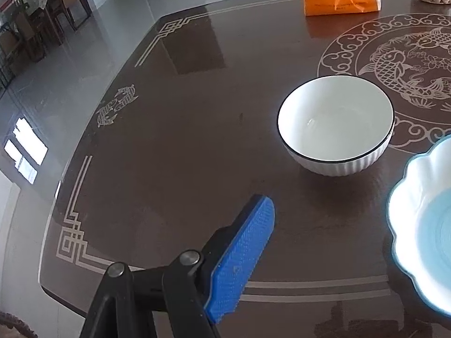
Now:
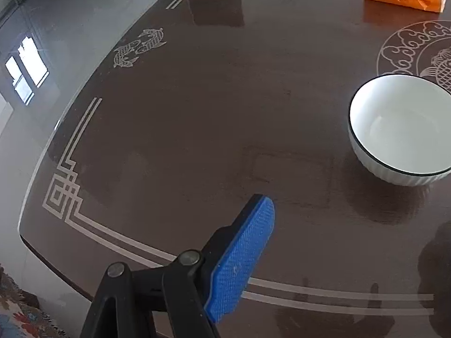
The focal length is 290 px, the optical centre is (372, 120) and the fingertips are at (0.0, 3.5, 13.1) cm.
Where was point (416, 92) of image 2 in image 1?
[342, 89]
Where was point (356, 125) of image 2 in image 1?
[287, 132]
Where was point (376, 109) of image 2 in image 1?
[307, 113]
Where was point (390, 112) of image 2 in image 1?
[321, 113]
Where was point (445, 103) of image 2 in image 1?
[369, 93]
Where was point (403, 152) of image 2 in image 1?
[332, 145]
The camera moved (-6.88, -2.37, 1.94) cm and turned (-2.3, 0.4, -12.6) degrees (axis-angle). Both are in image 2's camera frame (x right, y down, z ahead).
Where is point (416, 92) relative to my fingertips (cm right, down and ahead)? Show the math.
Match in image 1: (342, 89)
Lens distortion: small
Corrected for the turn = (342, 89) rotated by (2.3, -0.4, 12.6) degrees = (349, 71)
Disparity in x = 349 - 416 = -67 px
Pixels from centre = 349 - 372 = -23 px
Depth = (focal length * move right - pixels from centre * move ahead) / disparity = (290 * (-6.88) - (-23) * 1.94) / (-67) = (-1995.2 - (-44.62)) / (-67) = -1950.58 / (-67) = 29.1 cm
Right of the camera = (x - centre x) * depth / focal length = (416 - 372) * 29.1 / 290 = 4.4 cm
Down from the camera = (y - centre y) * depth / focal length = (92 - 120) * 29.1 / 290 = -2.8 cm
Offset = (right, down, depth) - fingertips = (4.4, -2.8, 29.1) - (0.0, 3.5, 13.1) = (4.4, -6.3, 16.0) cm
Between the fingers? no
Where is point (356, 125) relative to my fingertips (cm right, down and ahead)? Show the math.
Match in image 1: (287, 132)
Lens distortion: small
Corrected for the turn = (287, 132) rotated by (2.3, -0.4, 12.6) degrees = (285, 101)
Disparity in x = 285 - 356 = -71 px
Pixels from centre = 285 - 372 = -87 px
Depth = (focal length * move right - pixels from centre * move ahead) / disparity = (290 * (-6.88) - (-87) * 1.94) / (-71) = (-1995.2 - (-168.78)) / (-71) = -1826.42 / (-71) = 25.7 cm
Right of the camera = (x - centre x) * depth / focal length = (356 - 372) * 25.7 / 290 = -1.4 cm
Down from the camera = (y - centre y) * depth / focal length = (125 - 120) * 25.7 / 290 = 0.4 cm
Offset = (right, down, depth) - fingertips = (-1.4, 0.4, 25.7) - (0.0, 3.5, 13.1) = (-1.4, -3.1, 12.6) cm
Between the fingers? no
